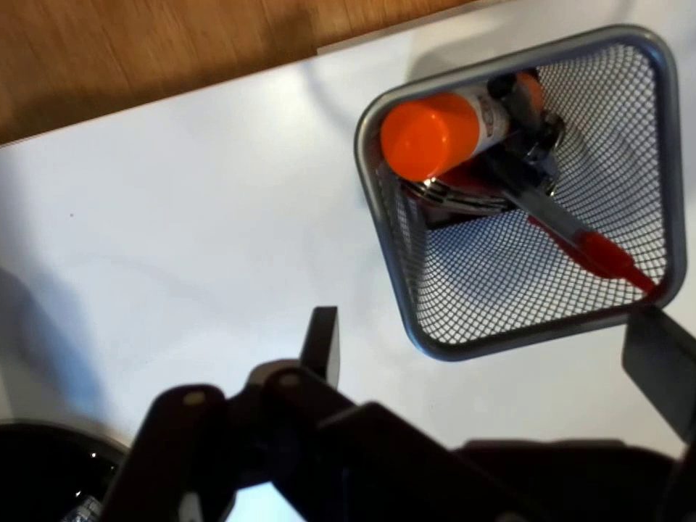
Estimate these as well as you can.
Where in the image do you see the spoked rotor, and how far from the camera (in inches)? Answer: I can't spot any spoked rotor.
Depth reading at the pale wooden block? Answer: The camera can't see the pale wooden block from here.
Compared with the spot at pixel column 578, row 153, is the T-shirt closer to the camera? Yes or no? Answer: I can't tell, because I don't see any T-shirt.
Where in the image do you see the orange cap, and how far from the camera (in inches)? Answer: column 428, row 137, 6.7 inches
